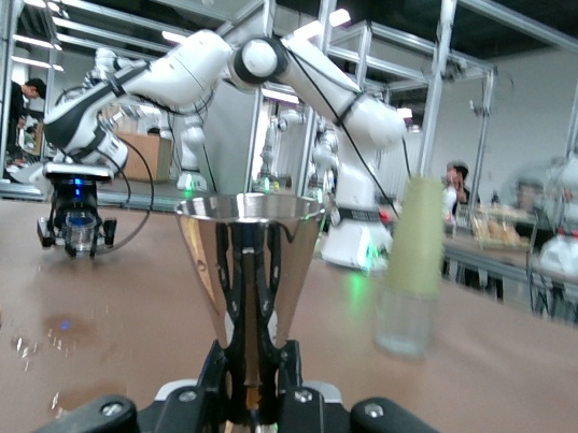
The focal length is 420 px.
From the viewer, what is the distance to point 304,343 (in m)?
0.546

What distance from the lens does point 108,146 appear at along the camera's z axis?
2.690 ft

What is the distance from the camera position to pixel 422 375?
50.2 cm

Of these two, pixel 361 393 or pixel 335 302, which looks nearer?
pixel 361 393

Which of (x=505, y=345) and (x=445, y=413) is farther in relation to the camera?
(x=505, y=345)

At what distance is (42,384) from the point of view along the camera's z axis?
0.370 m

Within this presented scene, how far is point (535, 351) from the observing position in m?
0.632

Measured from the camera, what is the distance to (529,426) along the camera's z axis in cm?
42.0

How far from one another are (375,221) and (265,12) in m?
1.770

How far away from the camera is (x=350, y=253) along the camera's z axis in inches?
40.11

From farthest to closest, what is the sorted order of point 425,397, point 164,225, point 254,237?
point 164,225 → point 425,397 → point 254,237

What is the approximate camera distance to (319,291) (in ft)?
2.642

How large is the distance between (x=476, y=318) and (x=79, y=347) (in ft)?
2.129

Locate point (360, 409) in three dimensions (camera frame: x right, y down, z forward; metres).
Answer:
(0.019, 0.051, 0.112)

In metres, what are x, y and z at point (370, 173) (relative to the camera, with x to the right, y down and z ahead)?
(0.195, -0.103, 0.996)

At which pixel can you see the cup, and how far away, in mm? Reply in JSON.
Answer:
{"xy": [248, 240], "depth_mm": 104}

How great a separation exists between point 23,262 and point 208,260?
0.752 metres

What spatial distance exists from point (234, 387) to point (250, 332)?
26mm
